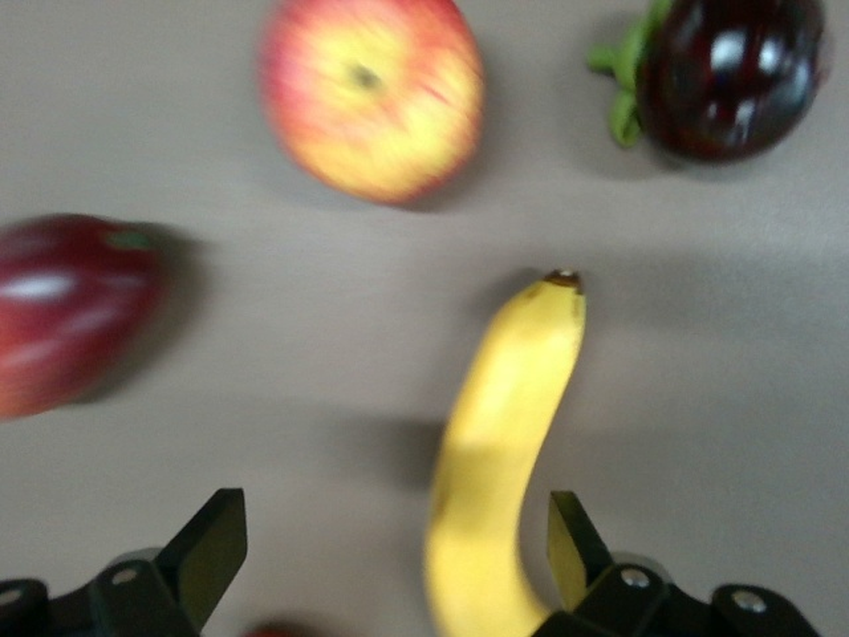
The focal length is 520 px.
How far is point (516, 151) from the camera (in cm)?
21.4
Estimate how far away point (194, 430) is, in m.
0.250
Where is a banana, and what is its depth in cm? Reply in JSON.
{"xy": [482, 596], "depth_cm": 20.4}
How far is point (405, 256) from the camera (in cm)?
22.6
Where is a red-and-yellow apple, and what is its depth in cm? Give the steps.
Position in the image: (373, 82)
Edge pixels: (263, 101), (482, 101)
Size in pixels = 482 - 263 = 219 px
Physical size: about 7.1 cm
Depth = focal length * physical size / size in pixels = 520 * 7.1 / 219 = 16.9 cm
